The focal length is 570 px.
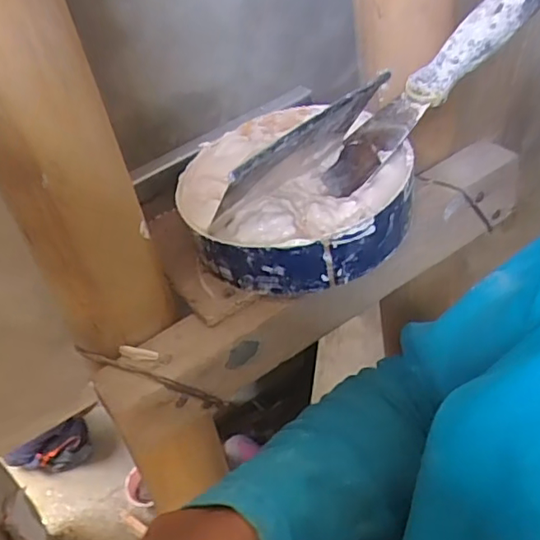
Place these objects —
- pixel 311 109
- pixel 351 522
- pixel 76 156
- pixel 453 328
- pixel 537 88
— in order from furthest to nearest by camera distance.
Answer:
pixel 537 88 → pixel 311 109 → pixel 453 328 → pixel 351 522 → pixel 76 156

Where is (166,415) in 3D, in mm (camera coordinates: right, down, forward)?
(-58, 81, 320)

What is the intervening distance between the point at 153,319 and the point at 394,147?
0.593ft

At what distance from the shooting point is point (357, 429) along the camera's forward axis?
1.122ft

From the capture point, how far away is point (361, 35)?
38.5cm

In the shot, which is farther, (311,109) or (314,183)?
(311,109)

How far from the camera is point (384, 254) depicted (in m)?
0.334

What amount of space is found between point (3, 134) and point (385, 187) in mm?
209

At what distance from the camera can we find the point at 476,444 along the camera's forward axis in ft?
0.798

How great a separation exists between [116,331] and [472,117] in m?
0.619

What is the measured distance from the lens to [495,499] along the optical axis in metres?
0.232

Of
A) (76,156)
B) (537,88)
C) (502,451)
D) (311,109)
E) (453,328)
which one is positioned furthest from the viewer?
(537,88)

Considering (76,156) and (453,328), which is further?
(453,328)

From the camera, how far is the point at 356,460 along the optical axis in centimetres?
32.4

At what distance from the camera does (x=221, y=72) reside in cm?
44.9

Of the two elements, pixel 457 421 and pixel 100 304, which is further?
pixel 100 304

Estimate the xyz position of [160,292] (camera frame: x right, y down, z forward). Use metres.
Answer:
(-0.064, 0.013, 0.335)

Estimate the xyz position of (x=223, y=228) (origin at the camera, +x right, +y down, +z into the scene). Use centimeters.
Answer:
(-2.8, -2.5, 34.3)

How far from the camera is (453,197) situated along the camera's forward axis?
38.8 centimetres

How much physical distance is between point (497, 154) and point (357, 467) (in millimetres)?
246

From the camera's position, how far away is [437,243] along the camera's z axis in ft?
1.312

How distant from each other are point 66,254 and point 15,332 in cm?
20.8

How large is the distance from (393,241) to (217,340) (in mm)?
116
